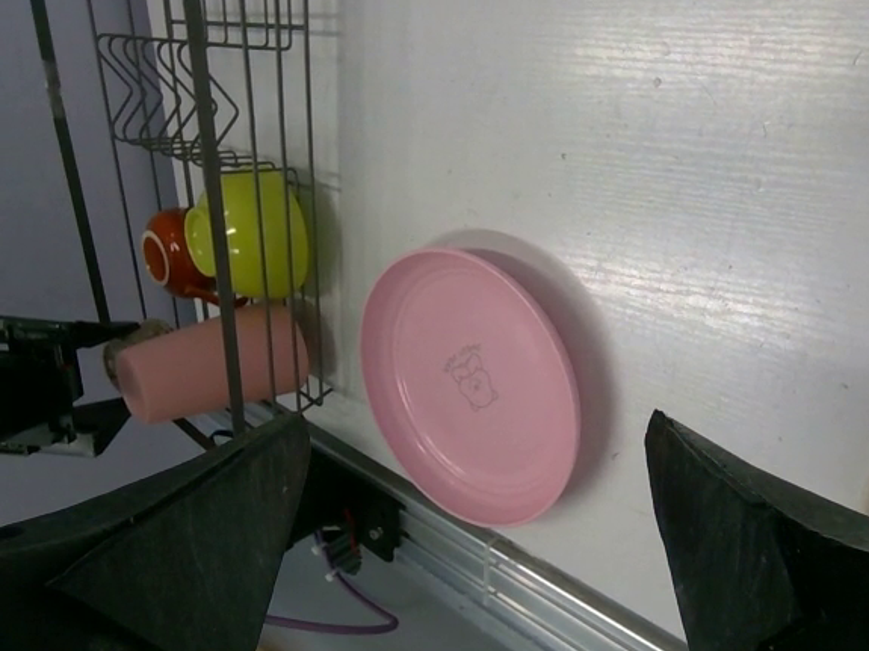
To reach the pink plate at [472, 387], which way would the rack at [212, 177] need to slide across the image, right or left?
right
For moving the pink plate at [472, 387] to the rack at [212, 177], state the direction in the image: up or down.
up
